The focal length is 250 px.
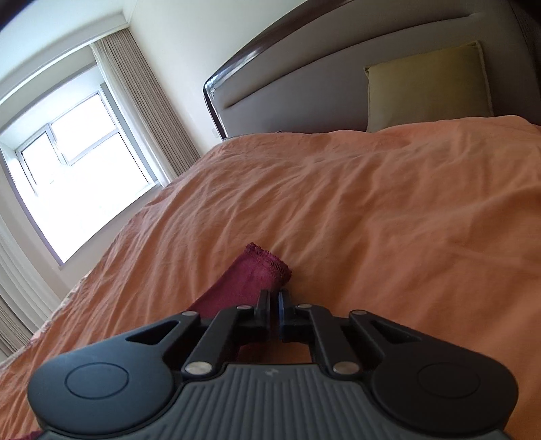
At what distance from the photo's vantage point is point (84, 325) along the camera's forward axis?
260 mm

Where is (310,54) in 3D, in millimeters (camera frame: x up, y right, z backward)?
(686, 145, -764)

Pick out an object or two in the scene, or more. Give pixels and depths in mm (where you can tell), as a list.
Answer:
- orange bedspread (372, 209): 202 mm
- red sleeve (264, 271)
- padded headboard (304, 78): 850 mm
- yellow-green pillow (426, 85): 414 mm

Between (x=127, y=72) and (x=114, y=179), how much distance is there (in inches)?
51.70

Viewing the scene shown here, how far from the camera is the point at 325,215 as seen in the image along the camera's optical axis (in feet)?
0.727

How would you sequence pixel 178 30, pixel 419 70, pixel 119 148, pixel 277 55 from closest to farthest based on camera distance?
pixel 419 70, pixel 277 55, pixel 178 30, pixel 119 148

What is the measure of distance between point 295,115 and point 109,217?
7.590ft

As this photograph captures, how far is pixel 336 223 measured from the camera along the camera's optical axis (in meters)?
0.205

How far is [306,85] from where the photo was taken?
2.830 feet

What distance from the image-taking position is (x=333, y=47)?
0.677m

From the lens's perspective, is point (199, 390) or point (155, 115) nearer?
point (199, 390)

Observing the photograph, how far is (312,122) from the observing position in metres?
0.959

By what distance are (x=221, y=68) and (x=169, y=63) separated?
99.2cm

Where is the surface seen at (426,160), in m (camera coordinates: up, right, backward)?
(0.074, 0.152, -0.207)

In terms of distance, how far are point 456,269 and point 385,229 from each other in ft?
0.215

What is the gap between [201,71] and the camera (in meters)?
1.514

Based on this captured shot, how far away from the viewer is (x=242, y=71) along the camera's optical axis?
1088 mm

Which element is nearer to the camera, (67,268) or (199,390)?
(199,390)
